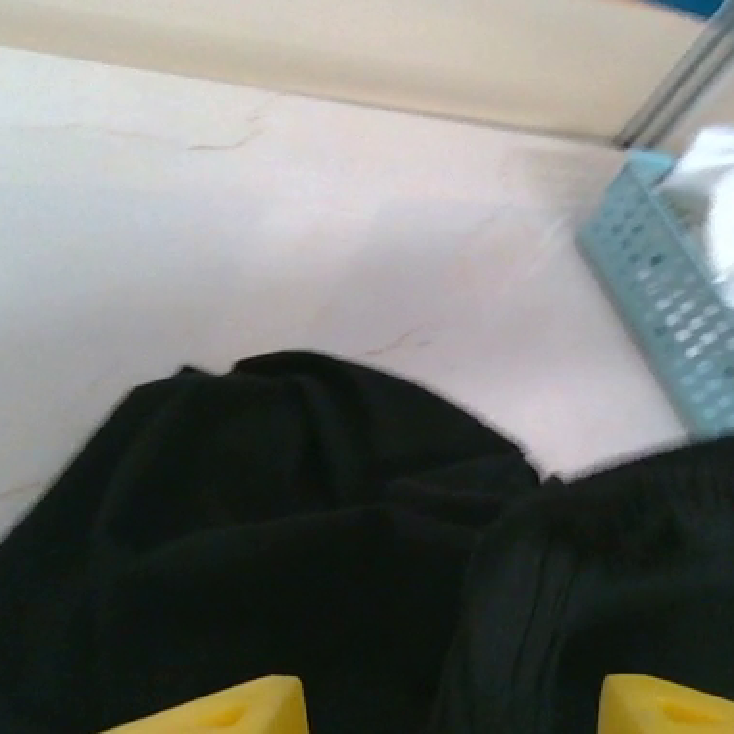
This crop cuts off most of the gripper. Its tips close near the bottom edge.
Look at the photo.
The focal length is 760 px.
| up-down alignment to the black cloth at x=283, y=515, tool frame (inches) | down by 4 |
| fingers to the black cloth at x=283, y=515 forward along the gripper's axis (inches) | 8 |
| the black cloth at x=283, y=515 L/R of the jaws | left |
